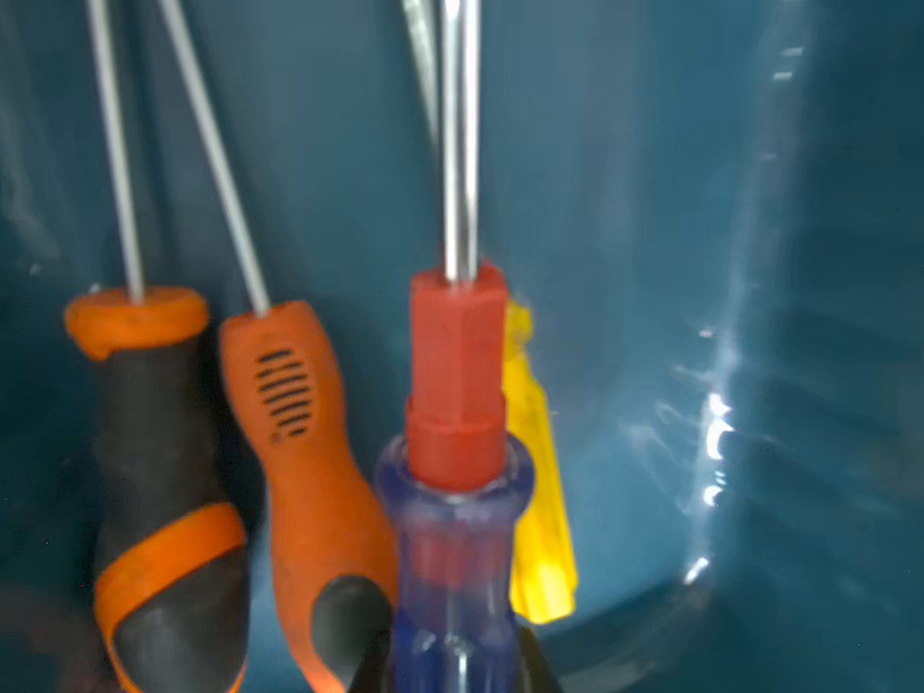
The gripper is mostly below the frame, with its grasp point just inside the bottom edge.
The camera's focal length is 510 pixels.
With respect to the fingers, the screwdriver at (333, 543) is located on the left.
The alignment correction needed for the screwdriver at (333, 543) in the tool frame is 2.2 cm to the left and 2.0 cm up.
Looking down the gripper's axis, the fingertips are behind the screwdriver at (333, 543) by 0.7 cm.
